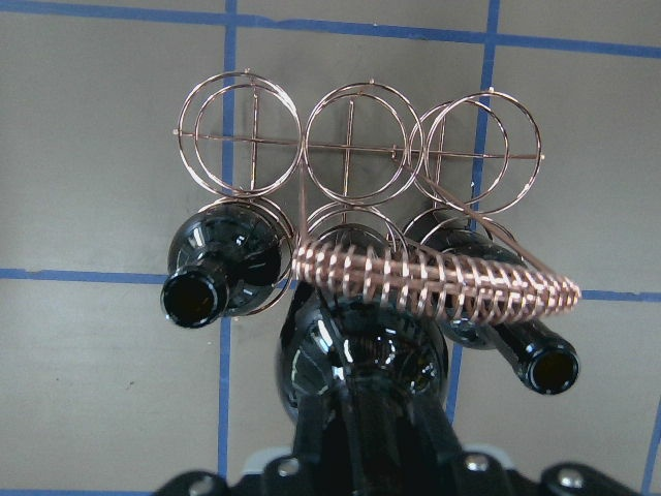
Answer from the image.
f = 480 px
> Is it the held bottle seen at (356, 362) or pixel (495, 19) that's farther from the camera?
pixel (495, 19)
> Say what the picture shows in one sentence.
A black gripper is at a dark bottle in front of a copper-coloured wire bottle rack, with other dark bottles on either side, on a grey surface with blue grid lines.
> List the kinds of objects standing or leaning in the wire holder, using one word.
Bottles
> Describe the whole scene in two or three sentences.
A copper-coloured wire rack with round rings and a coil-wrapped handle sits on a grey surface marked with a grid of blue lines. Dark, glossy bottles are in and around its front row, while the back row of rings is empty. A black gripper reaches in from the bottom edge, in front of the middle bottle.
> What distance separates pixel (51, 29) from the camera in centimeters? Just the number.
41.2
